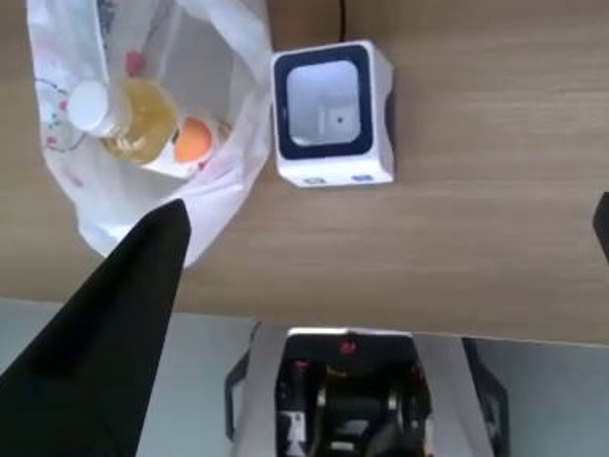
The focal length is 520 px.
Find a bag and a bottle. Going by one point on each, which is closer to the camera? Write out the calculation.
Bag: at (148, 18), depth ≈ 55.3 cm
Bottle: at (157, 137), depth ≈ 40.9 cm
Compare the depths: 40.9 < 55.3
Answer: bottle
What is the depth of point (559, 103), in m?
0.434
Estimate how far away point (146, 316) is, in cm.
10.0
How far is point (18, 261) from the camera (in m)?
0.603
